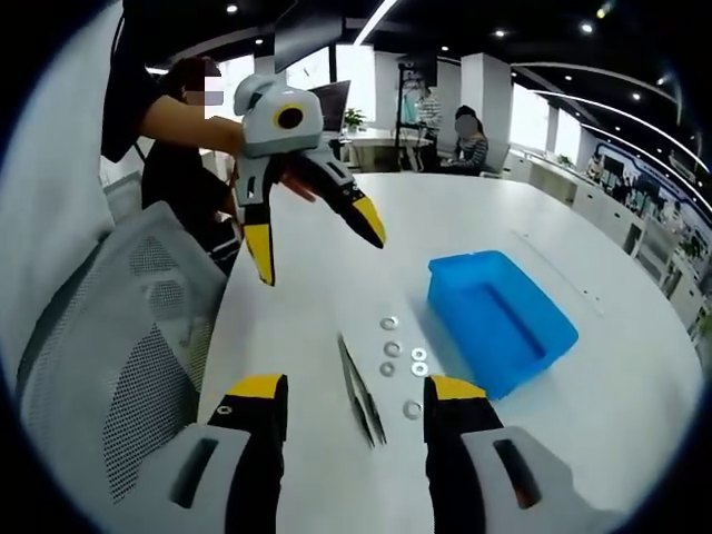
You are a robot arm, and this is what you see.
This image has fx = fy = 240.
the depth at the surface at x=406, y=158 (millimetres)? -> 2242 mm
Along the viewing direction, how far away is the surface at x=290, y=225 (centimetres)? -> 45.6 cm
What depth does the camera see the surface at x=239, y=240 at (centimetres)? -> 69.8 cm
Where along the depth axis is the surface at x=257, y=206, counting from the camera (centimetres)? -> 18.0 cm
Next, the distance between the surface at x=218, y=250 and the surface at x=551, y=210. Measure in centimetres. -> 115.9 cm
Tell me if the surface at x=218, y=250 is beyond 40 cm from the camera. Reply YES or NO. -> YES
